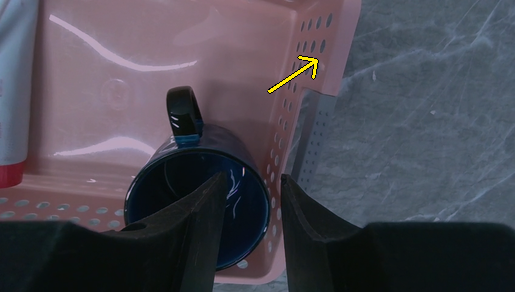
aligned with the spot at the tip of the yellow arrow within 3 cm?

No

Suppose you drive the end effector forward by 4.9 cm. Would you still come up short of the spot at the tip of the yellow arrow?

Yes

